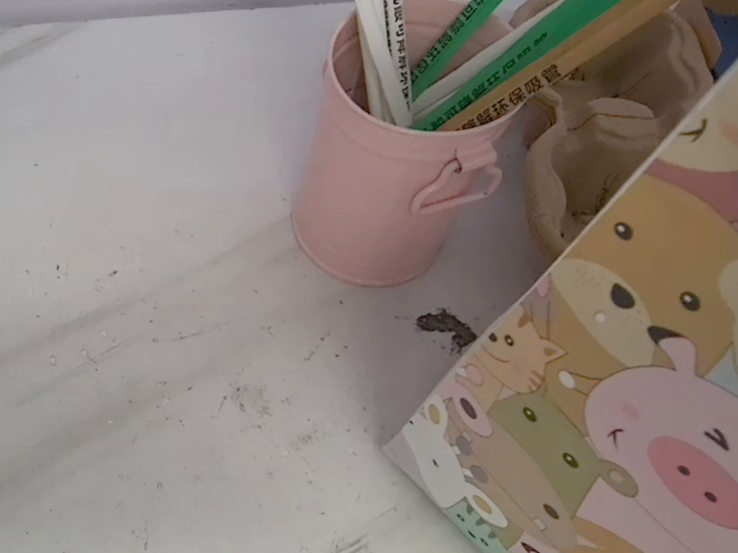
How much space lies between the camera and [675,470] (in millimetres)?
234

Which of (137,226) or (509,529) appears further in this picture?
(137,226)

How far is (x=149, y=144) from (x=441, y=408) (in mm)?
265

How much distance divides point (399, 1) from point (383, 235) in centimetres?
10.9

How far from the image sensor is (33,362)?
348mm

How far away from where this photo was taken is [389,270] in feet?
1.386

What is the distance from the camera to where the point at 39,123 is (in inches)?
17.40

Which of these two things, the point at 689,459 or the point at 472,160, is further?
the point at 472,160

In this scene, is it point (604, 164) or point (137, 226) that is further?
point (604, 164)

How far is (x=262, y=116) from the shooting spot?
0.487 m

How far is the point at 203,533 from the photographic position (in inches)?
12.82

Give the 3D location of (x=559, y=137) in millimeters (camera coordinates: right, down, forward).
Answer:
(96, -71, 451)

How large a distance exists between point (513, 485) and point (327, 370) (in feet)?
0.424

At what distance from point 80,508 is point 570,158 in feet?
1.083

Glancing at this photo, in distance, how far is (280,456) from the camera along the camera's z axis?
0.359m

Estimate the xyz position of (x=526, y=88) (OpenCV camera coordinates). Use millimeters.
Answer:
(61, -75, 350)

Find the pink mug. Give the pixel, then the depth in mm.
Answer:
[384,178], 365 mm

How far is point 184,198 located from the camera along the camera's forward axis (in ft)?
1.428
